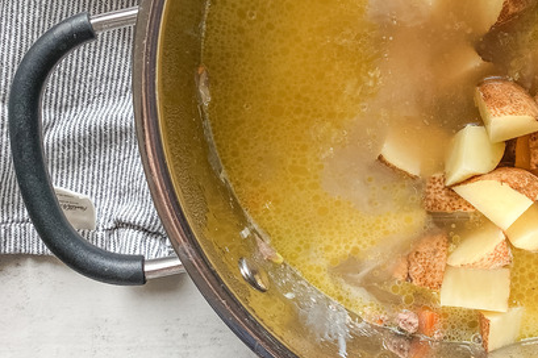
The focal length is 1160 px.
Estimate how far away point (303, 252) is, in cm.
48.3
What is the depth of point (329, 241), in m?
0.48
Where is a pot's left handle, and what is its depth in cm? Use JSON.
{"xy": [37, 163], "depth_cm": 41.0}
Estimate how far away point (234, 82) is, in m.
0.47
